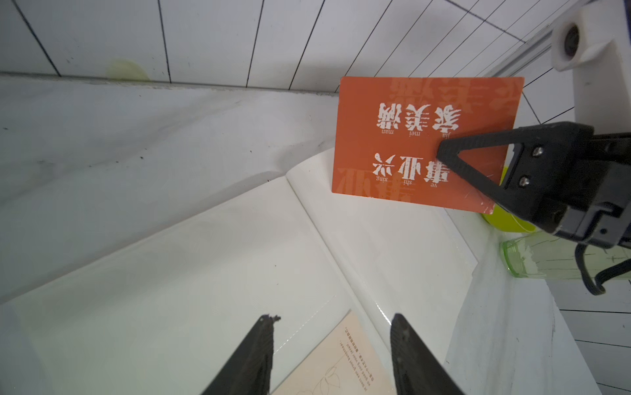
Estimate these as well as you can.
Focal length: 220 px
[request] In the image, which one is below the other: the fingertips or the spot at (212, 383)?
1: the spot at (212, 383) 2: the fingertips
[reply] 1
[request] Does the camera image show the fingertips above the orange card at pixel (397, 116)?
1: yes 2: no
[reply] 2
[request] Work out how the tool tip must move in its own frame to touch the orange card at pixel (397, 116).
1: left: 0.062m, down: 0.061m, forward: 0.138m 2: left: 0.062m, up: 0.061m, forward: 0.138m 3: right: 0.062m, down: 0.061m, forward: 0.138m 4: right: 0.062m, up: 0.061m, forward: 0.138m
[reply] 4
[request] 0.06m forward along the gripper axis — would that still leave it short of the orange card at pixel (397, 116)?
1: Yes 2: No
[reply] 1
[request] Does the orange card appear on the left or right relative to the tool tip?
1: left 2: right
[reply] 2
